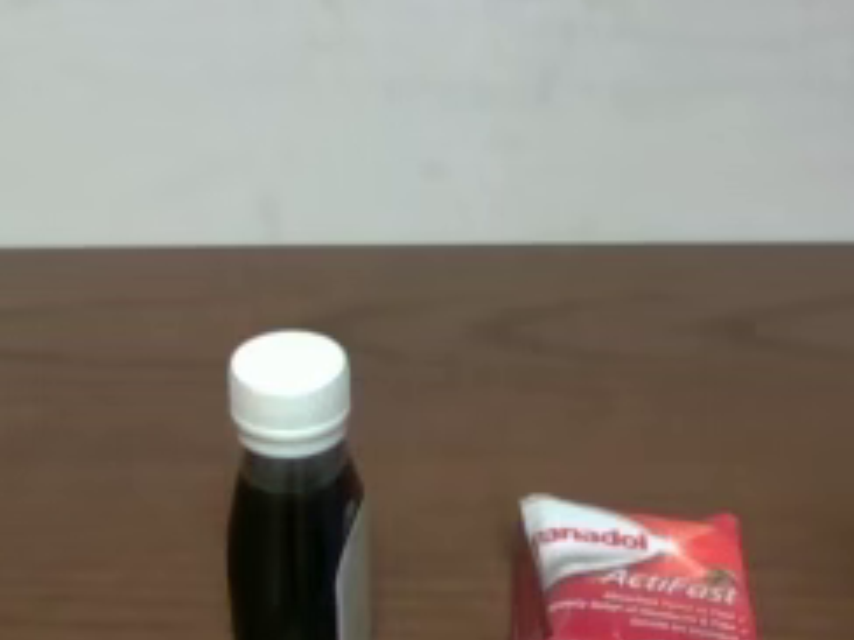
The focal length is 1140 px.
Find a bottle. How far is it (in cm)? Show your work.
Pixel: (299, 585)
Edges: (229, 535), (365, 535)
Size in pixels = 365 − 229 = 136 px
Physical size ≈ 3.6 cm
Distance from the camera = focal length × physical size / size in pixels = 1140 × 3.6 / 136 = 30.2 cm
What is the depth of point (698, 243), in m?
0.622
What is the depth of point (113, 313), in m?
0.553
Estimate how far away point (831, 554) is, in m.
0.395
